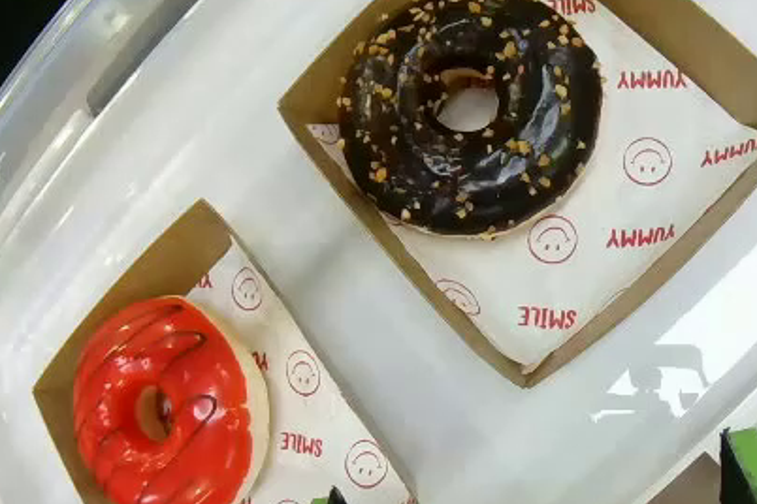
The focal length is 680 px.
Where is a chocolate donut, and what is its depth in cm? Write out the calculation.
Position in the image: (479, 34)
Endpoints: (339, 109), (599, 109)
Span in pixels = 599 - 339 = 260 px
Physical span ≈ 9.0 cm
Depth = focal length · physical span / span in pixels = 680 · 9.0 / 260 = 23.5 cm
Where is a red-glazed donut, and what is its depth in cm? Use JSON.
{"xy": [161, 365], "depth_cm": 22.6}
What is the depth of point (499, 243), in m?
0.235
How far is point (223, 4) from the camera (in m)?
0.263
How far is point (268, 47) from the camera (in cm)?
27.0
